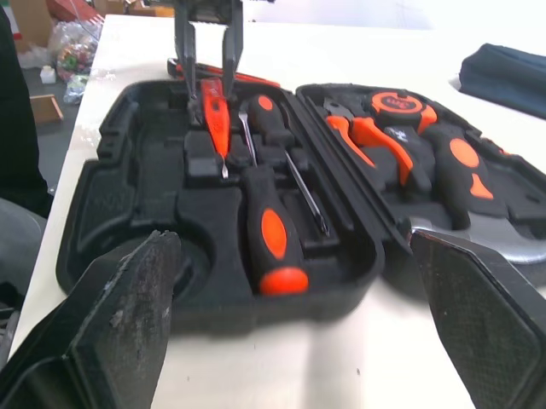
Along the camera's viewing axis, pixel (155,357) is 7.5 centimetres out.
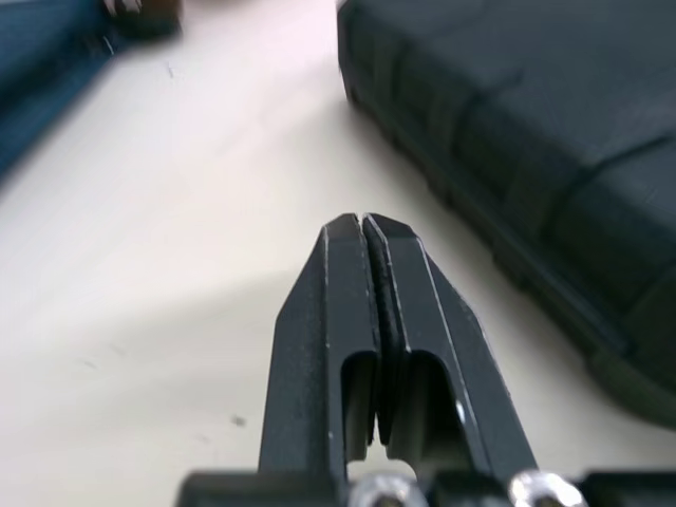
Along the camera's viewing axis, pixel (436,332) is 6.0 centimetres out.
